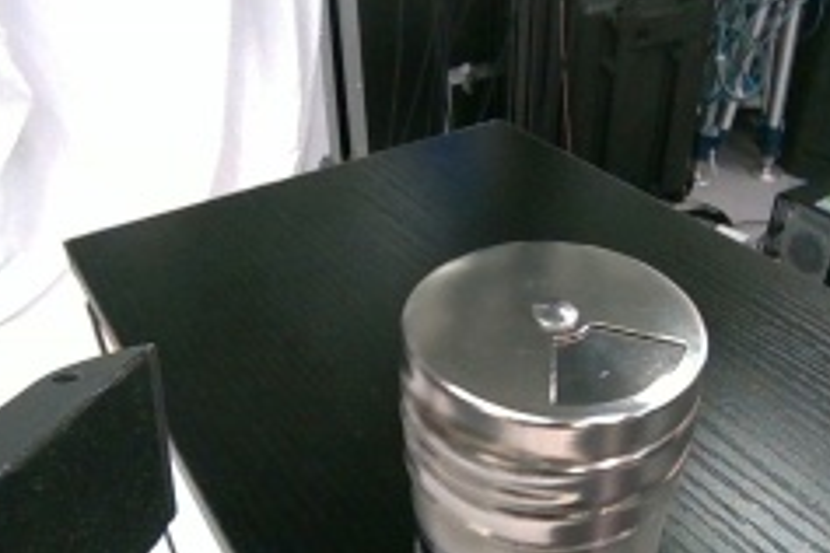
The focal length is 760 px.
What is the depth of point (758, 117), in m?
2.355
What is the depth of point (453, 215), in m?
0.289
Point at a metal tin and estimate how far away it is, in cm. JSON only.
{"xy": [558, 344], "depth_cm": 9.6}
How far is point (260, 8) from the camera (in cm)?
163.3
